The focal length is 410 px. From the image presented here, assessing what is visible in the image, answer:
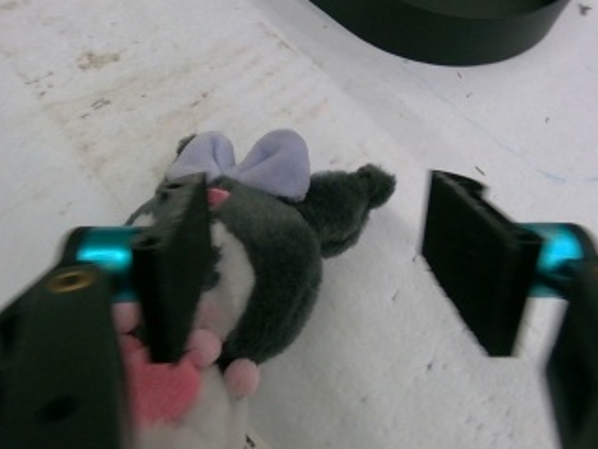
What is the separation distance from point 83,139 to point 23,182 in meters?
0.032

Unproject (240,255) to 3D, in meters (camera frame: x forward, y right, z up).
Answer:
(0.111, -0.016, -0.008)

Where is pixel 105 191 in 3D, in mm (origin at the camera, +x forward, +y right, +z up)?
(171, -83, 14)

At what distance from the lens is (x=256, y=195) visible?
5.28 inches

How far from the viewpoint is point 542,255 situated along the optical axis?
8.3 cm

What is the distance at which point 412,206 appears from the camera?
0.180 metres

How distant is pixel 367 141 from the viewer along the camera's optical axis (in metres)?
0.194

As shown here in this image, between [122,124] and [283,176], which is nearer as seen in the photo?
[283,176]

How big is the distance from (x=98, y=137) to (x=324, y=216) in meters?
0.116

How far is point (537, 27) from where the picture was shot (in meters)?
0.213

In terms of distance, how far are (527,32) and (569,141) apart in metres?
0.060

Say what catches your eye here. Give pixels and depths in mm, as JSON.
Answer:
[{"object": "small plush toy", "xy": [264, 253], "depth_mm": 114}]

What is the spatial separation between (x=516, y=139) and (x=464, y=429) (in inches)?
5.38

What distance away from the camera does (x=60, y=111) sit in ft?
0.623

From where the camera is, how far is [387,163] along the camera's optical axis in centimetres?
18.9

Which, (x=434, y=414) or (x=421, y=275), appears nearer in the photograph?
(x=434, y=414)

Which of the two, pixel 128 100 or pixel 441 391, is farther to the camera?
pixel 128 100

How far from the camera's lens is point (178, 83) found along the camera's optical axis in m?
0.202
